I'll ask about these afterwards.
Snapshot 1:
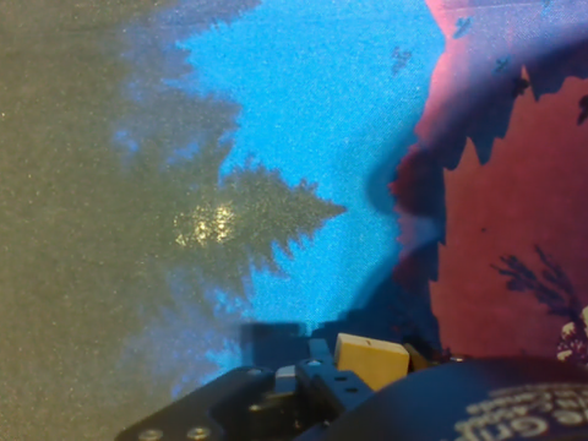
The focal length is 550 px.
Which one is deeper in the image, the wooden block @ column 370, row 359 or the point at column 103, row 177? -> The point at column 103, row 177
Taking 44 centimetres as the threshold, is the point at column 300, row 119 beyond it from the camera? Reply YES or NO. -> NO
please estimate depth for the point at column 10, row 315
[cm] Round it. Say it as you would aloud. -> Twenty-two centimetres
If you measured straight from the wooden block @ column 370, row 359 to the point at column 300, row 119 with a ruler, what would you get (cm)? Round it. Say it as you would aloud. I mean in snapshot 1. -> Ten centimetres
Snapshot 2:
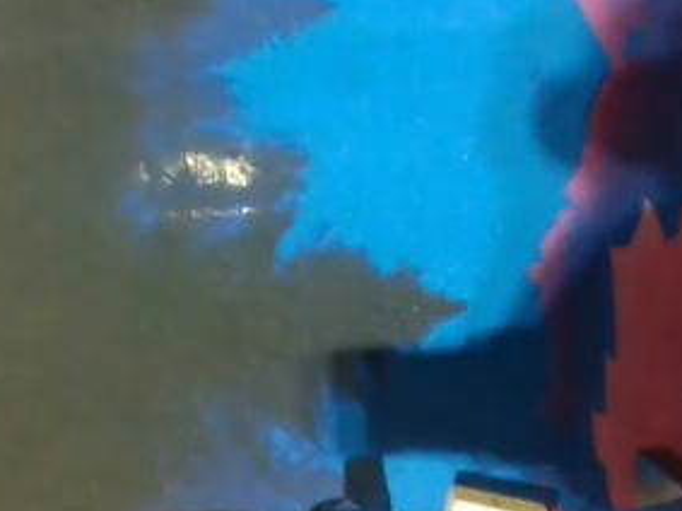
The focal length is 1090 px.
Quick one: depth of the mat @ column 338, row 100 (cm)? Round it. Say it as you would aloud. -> Twenty-nine centimetres
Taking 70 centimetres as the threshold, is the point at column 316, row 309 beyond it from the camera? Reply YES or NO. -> NO
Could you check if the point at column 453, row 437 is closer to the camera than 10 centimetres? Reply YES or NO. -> NO
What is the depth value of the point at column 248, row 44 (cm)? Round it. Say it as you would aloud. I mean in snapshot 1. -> Twenty-two centimetres
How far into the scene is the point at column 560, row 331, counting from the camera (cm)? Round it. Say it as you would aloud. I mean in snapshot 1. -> Twenty-three centimetres
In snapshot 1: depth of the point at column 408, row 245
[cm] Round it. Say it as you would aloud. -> Twenty-three centimetres
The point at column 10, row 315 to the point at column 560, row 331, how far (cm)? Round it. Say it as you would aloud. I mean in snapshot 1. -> Twenty-two centimetres
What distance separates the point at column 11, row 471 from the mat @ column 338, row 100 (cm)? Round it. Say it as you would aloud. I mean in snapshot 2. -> Fourteen centimetres
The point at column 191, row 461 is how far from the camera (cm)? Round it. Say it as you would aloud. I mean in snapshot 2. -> Thirty centimetres
